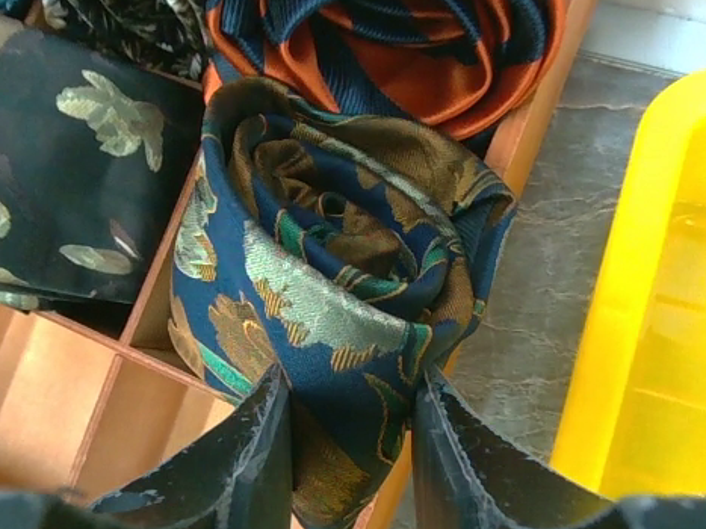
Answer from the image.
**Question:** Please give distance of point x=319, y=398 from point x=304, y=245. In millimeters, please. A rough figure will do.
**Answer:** 30

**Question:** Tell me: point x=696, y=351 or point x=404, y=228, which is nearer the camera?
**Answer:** point x=404, y=228

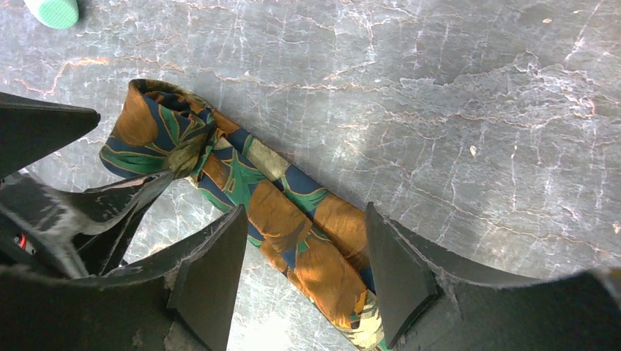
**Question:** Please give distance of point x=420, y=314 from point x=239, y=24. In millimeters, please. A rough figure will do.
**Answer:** 243

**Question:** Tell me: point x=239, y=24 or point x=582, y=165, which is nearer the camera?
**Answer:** point x=582, y=165

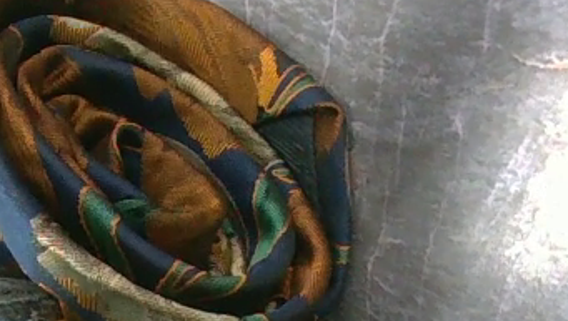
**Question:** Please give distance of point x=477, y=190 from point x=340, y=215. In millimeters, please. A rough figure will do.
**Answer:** 27

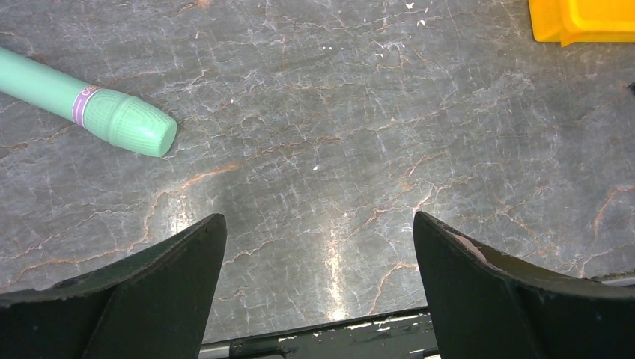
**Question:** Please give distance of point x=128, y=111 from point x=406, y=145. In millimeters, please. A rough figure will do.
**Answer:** 274

